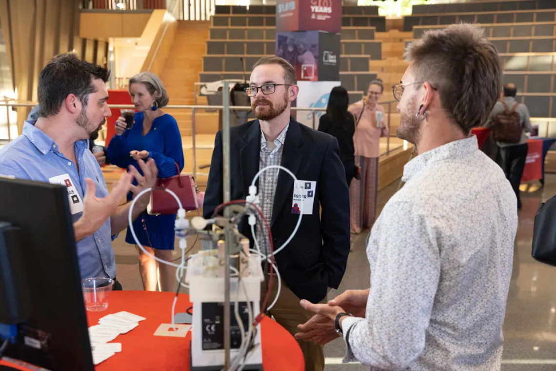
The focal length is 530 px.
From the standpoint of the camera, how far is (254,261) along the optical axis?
1.16 metres

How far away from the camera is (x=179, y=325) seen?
1.54 meters

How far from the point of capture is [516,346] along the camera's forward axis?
3041 mm

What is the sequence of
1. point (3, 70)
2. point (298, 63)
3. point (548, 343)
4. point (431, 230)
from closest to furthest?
point (431, 230)
point (548, 343)
point (298, 63)
point (3, 70)

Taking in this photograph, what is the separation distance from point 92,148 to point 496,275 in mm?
2844

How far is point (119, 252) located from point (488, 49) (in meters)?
4.31

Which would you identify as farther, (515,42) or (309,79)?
(515,42)

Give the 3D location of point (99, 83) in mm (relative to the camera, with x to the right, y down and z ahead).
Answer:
(-677, -386, 2023)

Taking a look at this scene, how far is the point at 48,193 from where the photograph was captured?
0.91 m

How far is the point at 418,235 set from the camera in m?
1.03

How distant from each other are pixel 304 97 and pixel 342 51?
6149mm

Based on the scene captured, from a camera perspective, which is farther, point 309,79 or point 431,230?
point 309,79

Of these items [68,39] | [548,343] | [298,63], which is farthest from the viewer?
[68,39]

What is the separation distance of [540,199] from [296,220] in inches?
229

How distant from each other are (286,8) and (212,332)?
567cm

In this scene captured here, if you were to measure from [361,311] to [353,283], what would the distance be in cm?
260

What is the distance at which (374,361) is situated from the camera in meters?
1.11

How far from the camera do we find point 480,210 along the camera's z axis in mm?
1086

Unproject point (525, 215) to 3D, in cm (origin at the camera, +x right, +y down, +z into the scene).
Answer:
(284, 34, 610)

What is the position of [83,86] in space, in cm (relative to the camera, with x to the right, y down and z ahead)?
(-71, -36, 194)

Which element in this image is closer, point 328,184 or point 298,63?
point 328,184

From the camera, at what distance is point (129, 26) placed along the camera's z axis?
13.4m

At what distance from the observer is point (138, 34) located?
44.0ft
